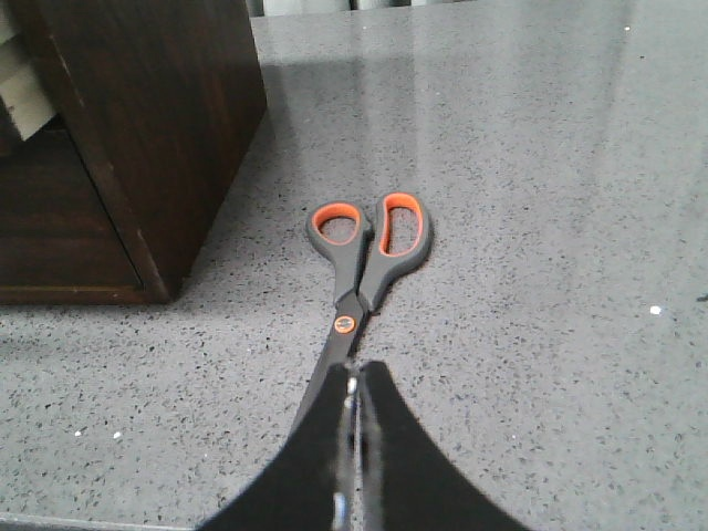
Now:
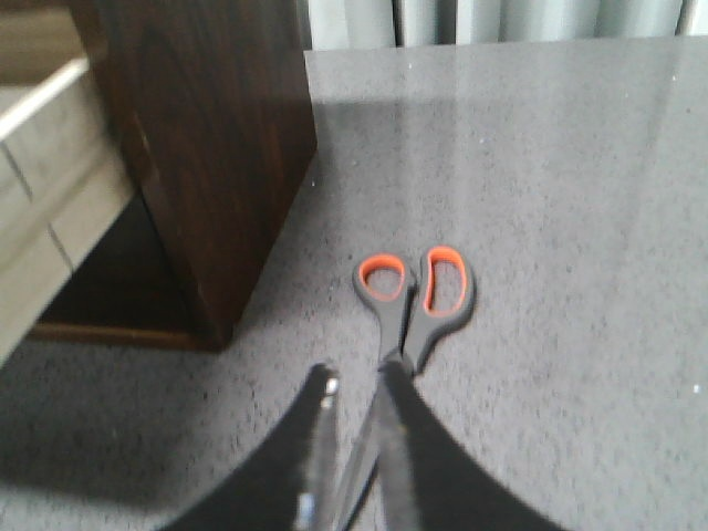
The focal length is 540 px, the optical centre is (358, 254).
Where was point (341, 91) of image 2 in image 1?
[294, 53]
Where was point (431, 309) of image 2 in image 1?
[388, 252]
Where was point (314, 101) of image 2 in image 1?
[265, 62]
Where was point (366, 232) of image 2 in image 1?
[321, 184]
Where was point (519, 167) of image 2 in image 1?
[475, 116]
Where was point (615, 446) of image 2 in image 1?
[574, 368]
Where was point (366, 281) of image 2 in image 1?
[321, 230]
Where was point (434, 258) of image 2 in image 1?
[390, 204]
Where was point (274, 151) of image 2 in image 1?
[220, 101]
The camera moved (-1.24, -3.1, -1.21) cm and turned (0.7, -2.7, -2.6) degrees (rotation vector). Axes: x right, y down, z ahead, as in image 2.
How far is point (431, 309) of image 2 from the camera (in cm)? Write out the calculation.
Match in image 1: (388, 252)
Lens distortion: small
Without the rotation = (388, 252) rotated by (-0.7, 2.7, 2.6) degrees = (414, 261)
Shift in y = 261 − 309 = -48 px
Pixels from centre = 261 − 254 = 7 px
Depth = (focal length × move down − pixels from centre × move ahead) / shift = (540 × (-3.1) − 7 × (-1.21)) / (-48) = (-1674 − (-8.47)) / (-48) = -1665.53 / (-48) = 34.7 cm
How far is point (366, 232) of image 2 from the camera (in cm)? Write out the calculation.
Match in image 1: (321, 184)
Lens distortion: small
Without the rotation = (321, 184) rotated by (-0.7, 2.7, 2.6) degrees = (350, 190)
Shift in y = 190 − 232 = -42 px
Pixels from centre = 190 − 254 = -64 px
Depth = (focal length × move down − pixels from centre × move ahead) / shift = (540 × (-3.1) − (-64) × (-1.21)) / (-42) = (-1674 − 77.44) / (-42) = -1751.44 / (-42) = 41.7 cm
